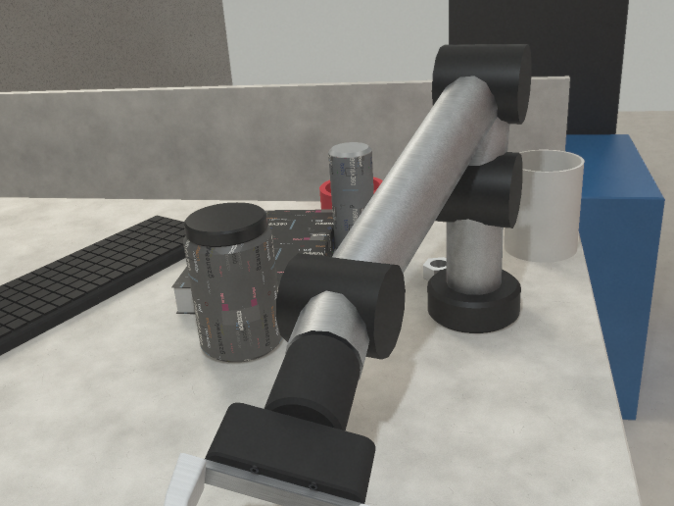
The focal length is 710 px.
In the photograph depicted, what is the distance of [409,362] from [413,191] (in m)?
0.183

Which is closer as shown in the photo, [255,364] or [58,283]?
[255,364]

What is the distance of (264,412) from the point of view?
0.429m

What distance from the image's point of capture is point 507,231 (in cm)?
87.2

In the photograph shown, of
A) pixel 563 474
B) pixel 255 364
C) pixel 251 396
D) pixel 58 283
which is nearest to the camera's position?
pixel 563 474

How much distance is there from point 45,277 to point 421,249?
1.530ft

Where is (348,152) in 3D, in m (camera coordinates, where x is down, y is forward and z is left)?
(-0.119, 0.850, -0.013)

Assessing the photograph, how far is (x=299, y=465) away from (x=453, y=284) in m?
0.366

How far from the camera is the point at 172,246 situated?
923mm

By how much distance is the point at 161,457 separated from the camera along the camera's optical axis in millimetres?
576

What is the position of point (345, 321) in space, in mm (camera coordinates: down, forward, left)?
(47, 494, -6)

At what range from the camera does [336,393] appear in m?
0.441

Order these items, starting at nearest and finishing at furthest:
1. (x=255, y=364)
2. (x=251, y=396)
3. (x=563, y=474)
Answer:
(x=563, y=474)
(x=251, y=396)
(x=255, y=364)

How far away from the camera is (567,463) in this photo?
544mm

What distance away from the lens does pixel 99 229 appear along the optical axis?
3.413ft

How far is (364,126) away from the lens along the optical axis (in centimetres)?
131.6

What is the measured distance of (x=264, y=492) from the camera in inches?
15.66

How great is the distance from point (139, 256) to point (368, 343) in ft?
1.582

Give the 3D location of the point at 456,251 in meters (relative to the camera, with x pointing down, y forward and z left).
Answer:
(-0.001, 0.708, -0.117)

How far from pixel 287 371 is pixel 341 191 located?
0.441m

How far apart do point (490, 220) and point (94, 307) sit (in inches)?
18.02
